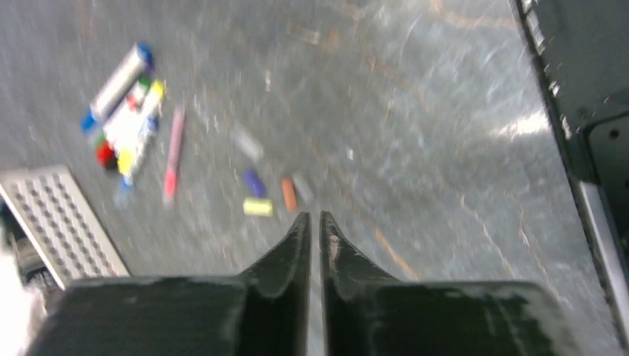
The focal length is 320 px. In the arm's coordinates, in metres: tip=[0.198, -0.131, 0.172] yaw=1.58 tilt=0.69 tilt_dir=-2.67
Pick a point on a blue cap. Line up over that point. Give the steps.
Blue cap: pixel (142, 46)
Where the gripper would land: (378, 153)
Error right in the picture ~ -0.258 m
Error up in the picture ~ 0.104 m
Picture right, in the arm's axes = (cos(yaw), sin(yaw)) = (cos(1.58), sin(1.58)) = (-0.009, 1.000)
Picture up, in the arm's axes = (-sin(yaw), cos(yaw)) = (-1.000, -0.009)
Move = error right * picture right + error up * picture up = -0.258 * (-0.009, 1.000) + 0.104 * (-1.000, -0.009) = (-0.102, -0.259) m
Target = tip + move = (0.198, -0.131) + (-0.102, -0.259) = (0.096, -0.390) m
Length of the move = sqrt((-0.102)**2 + (-0.259)**2) = 0.278 m
Lined up to begin with (within 0.02 m)? 0.278 >= 0.02, so no
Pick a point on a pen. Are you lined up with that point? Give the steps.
Pen: pixel (179, 110)
Where the gripper would land: (378, 153)
Error right in the picture ~ -0.221 m
Error up in the picture ~ 0.036 m
Picture right, in the arm's axes = (cos(yaw), sin(yaw)) = (cos(1.58), sin(1.58)) = (-0.009, 1.000)
Picture up, in the arm's axes = (-sin(yaw), cos(yaw)) = (-1.000, -0.009)
Move = error right * picture right + error up * picture up = -0.221 * (-0.009, 1.000) + 0.036 * (-1.000, -0.009) = (-0.034, -0.221) m
Target = tip + move = (0.198, -0.131) + (-0.034, -0.221) = (0.164, -0.352) m
Length of the move = sqrt((-0.034)**2 + (-0.221)**2) = 0.224 m
Lined up (within 0.02 m)? 0.224 >= 0.02, so no
